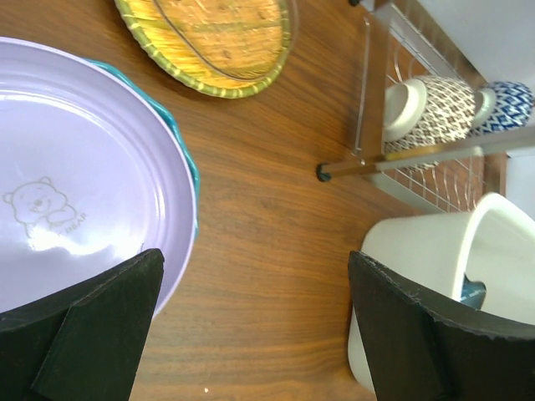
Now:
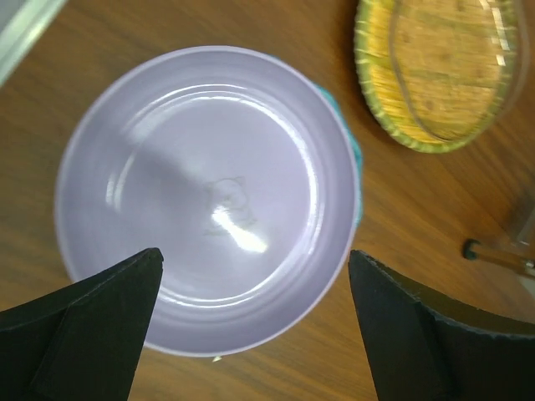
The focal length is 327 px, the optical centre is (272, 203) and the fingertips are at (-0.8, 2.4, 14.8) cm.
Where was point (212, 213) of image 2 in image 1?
[25, 223]
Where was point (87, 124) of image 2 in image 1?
out of view
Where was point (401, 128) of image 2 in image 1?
[205, 81]
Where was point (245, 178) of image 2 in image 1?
[52, 177]
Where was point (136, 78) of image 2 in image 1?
out of view
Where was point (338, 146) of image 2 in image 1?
[145, 117]
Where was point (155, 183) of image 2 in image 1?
out of view
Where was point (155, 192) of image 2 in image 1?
out of view
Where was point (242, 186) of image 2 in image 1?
[53, 186]
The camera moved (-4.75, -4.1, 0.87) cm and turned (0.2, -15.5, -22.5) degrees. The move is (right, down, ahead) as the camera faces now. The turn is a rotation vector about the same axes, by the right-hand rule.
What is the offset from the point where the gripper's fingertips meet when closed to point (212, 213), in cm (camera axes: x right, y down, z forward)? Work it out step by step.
Same point in image 1: (25, 223)
Lens distortion: small
Corrected for the turn = (25, 223) rotated by (-0.2, 15.5, 22.5) degrees = (150, 154)
Disparity in x = 150 - 212 = -62 px
Pixels from centre = 150 - 272 = -122 px
Depth = (focal length * move right - pixels from centre * move ahead) / disparity = (327 * (-4.75) - (-122) * 0.87) / (-62) = (-1553.25 - (-106.14)) / (-62) = -1447.11 / (-62) = 23.3 cm
Right of the camera = (x - centre x) * depth / focal length = (212 - 272) * 23.3 / 327 = -4.3 cm
Down from the camera = (y - centre y) * depth / focal length = (213 - 203) * 23.3 / 327 = 0.7 cm
From the fingertips = (right, down, depth) - fingertips = (-4.3, 0.7, 23.3) - (-0.8, 2.4, 14.8) = (-3.5, -1.7, 8.5) cm
Would closing now pinch that exact spot? no
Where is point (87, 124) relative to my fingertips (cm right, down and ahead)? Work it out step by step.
Same point in image 1: out of view, so can't triangulate
Depth by eye ≈ 17.8 cm
Right of the camera ≈ -10.2 cm
Down from the camera ≈ -4.4 cm
From the fingertips = (right, down, depth) - fingertips = (-10.2, -4.4, 17.8) - (-0.8, 2.4, 14.8) = (-9.4, -6.8, 3.0) cm
Would closing now pinch that exact spot? no
